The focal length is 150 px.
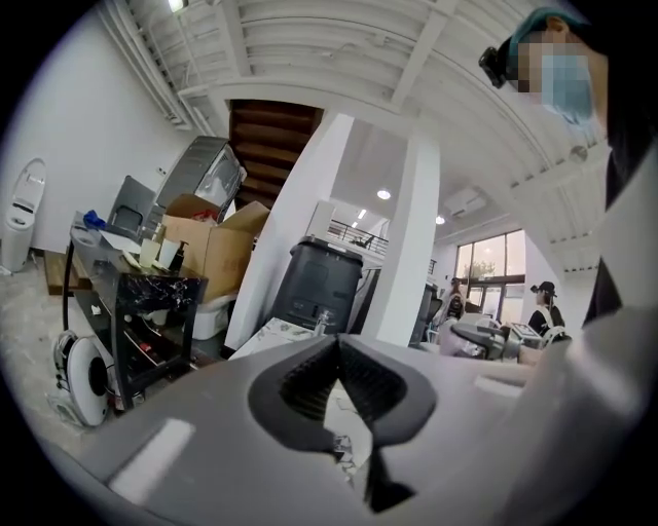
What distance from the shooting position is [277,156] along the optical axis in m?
1.77

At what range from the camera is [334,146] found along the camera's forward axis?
1.74 metres

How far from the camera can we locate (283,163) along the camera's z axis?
1.87 m

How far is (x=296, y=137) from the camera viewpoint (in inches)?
62.96

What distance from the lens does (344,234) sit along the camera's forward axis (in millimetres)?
5719

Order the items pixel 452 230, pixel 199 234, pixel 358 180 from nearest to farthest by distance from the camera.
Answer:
pixel 199 234, pixel 358 180, pixel 452 230

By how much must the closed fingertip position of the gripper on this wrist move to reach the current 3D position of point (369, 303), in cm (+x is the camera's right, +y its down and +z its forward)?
(31.6, 29.9, 115.3)

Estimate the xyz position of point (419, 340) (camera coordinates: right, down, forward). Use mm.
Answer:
(783, 696, 1173)

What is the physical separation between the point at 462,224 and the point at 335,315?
682.4 cm

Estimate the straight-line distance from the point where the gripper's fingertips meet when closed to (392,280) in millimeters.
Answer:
787

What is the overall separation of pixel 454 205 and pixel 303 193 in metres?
5.64

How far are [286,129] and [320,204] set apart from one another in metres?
1.13

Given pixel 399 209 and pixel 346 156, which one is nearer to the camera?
pixel 399 209

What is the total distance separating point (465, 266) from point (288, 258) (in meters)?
7.56

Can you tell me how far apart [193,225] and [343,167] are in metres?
4.91

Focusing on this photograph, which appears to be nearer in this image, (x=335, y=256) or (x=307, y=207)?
(x=335, y=256)

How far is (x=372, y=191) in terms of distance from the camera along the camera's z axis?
5078 millimetres

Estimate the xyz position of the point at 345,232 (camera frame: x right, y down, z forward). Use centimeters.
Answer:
(55.6, -110.6, 575.4)

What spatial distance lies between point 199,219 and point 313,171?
981mm

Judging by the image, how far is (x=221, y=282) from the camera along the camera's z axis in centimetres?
86.4

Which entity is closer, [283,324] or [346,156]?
[283,324]

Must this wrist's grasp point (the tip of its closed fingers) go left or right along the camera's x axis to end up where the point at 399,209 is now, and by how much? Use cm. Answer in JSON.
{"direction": "right", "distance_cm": 49.4}

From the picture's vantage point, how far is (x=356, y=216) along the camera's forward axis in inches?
229.58

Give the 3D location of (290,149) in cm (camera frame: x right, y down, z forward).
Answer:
(-54.3, -150.2, 176.5)

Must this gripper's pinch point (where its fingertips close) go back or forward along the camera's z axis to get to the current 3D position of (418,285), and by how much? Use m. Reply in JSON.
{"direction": "forward", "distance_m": 0.702}

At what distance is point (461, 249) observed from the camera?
242.09 inches

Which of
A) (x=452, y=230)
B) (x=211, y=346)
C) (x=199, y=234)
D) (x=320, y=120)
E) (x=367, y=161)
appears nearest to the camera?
(x=199, y=234)
